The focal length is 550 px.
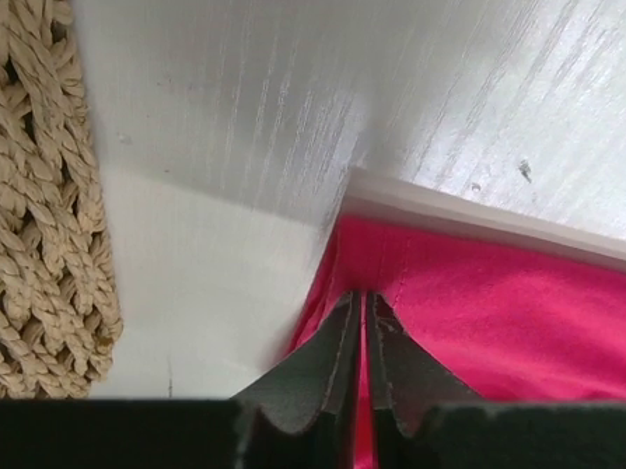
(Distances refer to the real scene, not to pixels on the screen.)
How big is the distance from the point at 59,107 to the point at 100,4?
2.3cm

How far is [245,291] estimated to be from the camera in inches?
7.80

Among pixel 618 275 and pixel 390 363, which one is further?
pixel 618 275

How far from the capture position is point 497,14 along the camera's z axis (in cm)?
10.2

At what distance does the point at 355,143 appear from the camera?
0.442 feet

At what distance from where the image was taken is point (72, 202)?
0.471 feet

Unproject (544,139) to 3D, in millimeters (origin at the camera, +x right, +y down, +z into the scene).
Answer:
(53, -22, 122)

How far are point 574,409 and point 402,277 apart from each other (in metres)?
0.128

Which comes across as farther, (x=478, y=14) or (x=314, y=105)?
(x=314, y=105)

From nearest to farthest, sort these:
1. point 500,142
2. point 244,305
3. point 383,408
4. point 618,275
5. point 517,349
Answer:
point 383,408
point 500,142
point 618,275
point 517,349
point 244,305

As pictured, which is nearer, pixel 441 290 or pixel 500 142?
pixel 500 142

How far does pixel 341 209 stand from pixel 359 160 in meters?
0.020

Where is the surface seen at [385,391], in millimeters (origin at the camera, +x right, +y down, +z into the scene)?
(11, 23, 80)

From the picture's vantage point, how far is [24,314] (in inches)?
5.77

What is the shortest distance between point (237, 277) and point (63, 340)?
56 millimetres

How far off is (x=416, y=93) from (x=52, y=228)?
9.0cm

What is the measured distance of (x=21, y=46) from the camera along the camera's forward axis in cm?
10.4

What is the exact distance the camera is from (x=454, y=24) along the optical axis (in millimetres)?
106

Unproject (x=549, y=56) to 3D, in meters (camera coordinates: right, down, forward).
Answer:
(0.048, -0.036, 0.107)

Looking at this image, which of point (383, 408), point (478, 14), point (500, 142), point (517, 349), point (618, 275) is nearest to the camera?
point (383, 408)

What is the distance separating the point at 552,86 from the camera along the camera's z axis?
0.366 feet

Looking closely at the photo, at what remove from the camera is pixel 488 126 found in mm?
123
